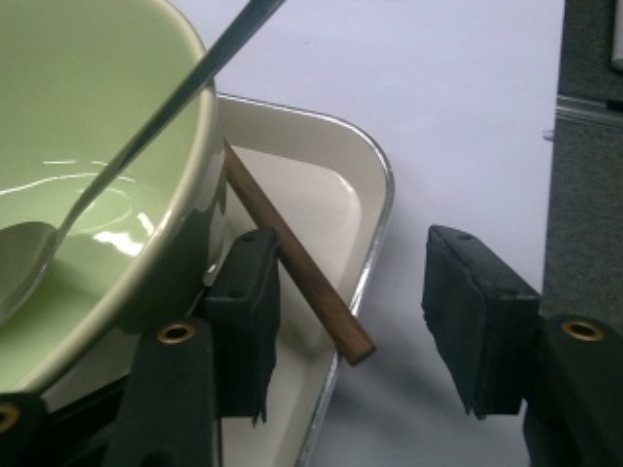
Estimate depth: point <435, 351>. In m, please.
approx. 0.116m
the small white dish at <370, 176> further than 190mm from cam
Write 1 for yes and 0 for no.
0
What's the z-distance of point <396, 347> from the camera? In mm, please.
approx. 117mm
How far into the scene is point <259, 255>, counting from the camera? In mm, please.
approx. 81mm
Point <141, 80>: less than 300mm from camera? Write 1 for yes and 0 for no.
1
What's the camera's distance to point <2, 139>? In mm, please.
approx. 124mm
